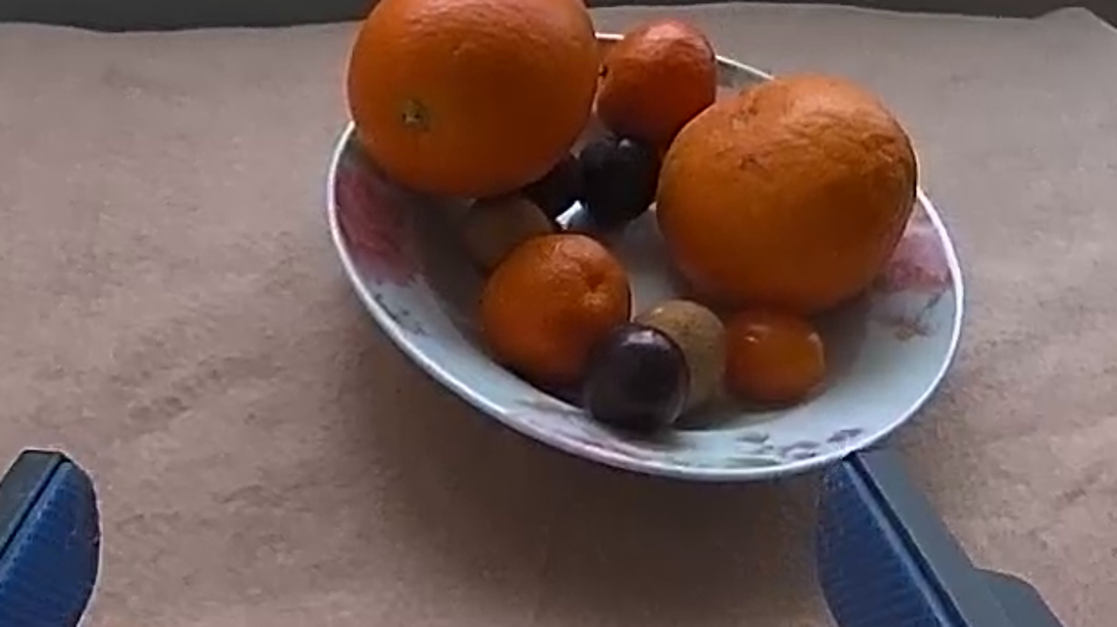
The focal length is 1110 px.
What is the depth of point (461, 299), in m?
0.297
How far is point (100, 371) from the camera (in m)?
0.275
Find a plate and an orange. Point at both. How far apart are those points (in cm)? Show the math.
Plate: at (895, 340), depth: about 28.6 cm
Orange: at (474, 71), depth: about 27.7 cm
Gap across the image: about 13.6 cm
Depth gap = 28.6 - 27.7 = 0.9 cm
Total distance = sqrt(gap across the image^2 + depth gap^2) = sqrt(13.6^2 + 0.9^2) = 13.6 cm
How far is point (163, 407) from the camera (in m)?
0.268
